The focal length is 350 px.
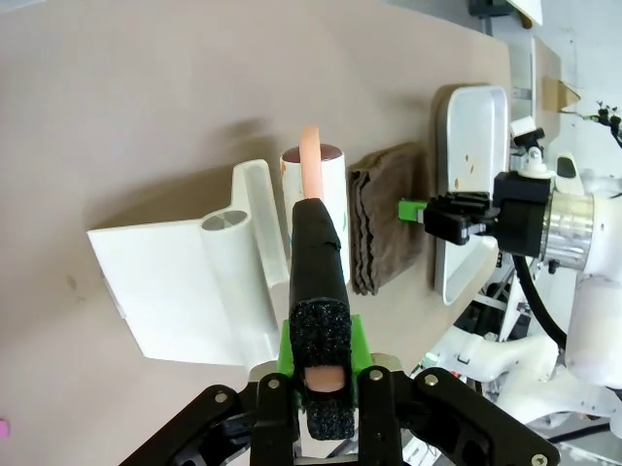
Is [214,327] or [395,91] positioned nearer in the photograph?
[214,327]

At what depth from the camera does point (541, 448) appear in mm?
68

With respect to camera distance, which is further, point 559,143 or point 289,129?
point 559,143

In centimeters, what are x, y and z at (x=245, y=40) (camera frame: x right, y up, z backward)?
(-5.3, 15.4, -22.1)

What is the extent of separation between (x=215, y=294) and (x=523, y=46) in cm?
400.4

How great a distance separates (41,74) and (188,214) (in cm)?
13.8

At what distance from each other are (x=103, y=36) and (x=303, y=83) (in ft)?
0.55

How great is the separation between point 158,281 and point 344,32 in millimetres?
270

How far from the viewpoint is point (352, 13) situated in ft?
0.94

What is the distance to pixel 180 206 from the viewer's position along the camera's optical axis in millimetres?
226

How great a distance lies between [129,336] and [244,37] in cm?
23.0

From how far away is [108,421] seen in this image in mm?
216

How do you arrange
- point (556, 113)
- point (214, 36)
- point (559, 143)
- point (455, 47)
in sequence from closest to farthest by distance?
point (214, 36) → point (455, 47) → point (556, 113) → point (559, 143)

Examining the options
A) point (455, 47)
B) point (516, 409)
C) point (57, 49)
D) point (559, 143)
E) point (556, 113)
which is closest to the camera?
point (57, 49)

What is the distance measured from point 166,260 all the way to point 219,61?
0.14 m

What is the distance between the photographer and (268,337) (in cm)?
18.5

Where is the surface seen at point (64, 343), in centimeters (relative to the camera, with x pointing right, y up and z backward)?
(-16.6, -6.0, -18.3)

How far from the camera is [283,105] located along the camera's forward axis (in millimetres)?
264

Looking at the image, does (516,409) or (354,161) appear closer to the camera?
(354,161)

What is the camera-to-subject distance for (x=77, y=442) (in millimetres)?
197

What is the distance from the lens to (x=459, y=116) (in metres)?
0.50

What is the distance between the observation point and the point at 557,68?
1.87 m

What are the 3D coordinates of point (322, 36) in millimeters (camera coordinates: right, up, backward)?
(4, 189, -270)
